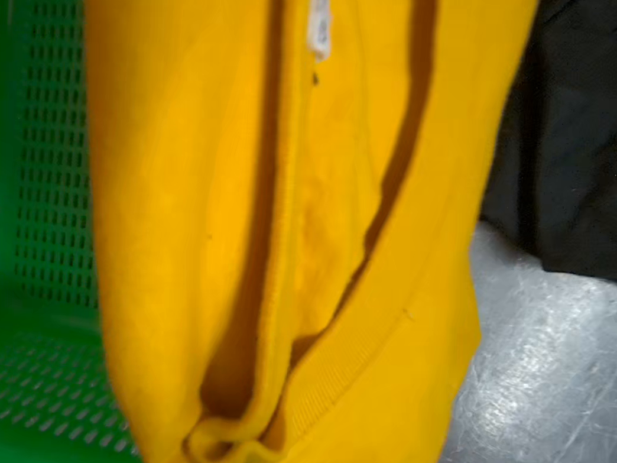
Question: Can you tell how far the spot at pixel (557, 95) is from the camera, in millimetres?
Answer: 225 mm

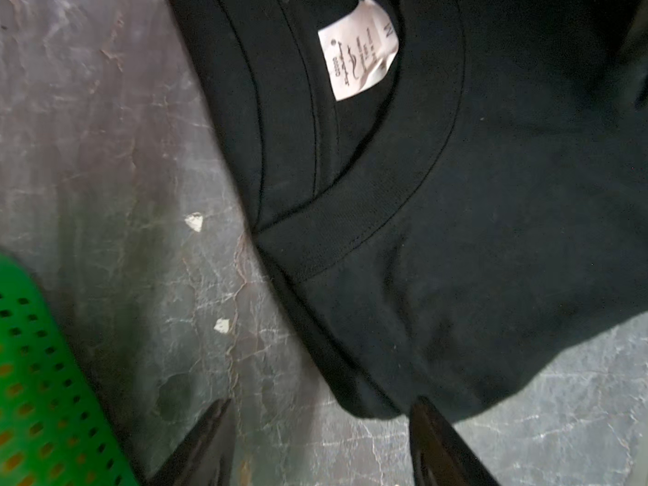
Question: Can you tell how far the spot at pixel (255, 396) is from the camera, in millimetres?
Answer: 151 mm

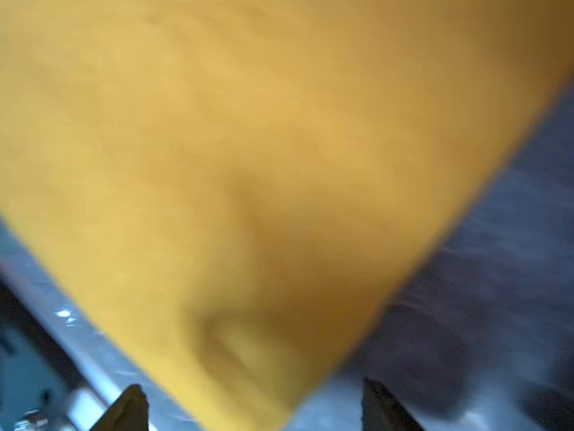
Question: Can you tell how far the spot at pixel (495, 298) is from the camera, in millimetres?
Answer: 98 mm

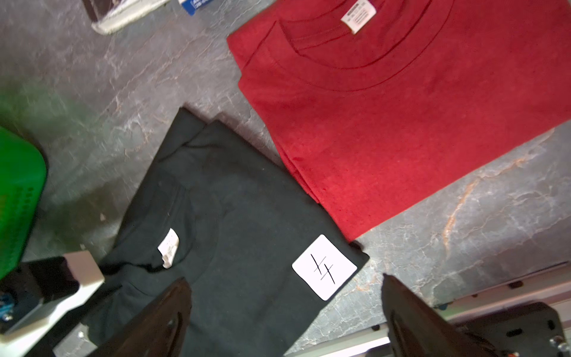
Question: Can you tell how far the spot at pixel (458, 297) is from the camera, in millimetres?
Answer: 222 mm

